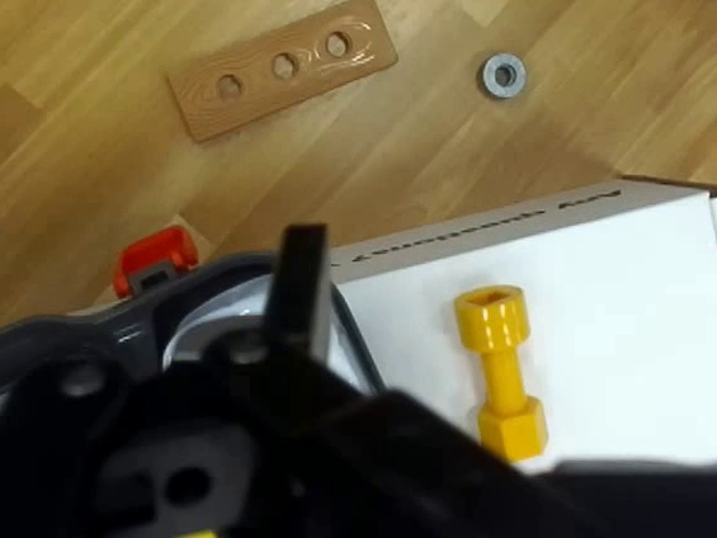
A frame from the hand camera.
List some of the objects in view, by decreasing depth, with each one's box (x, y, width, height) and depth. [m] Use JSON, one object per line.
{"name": "grey metal nut", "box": [480, 53, 47, 46], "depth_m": 0.508}
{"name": "yellow plastic bolt", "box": [454, 285, 93, 177], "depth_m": 0.370}

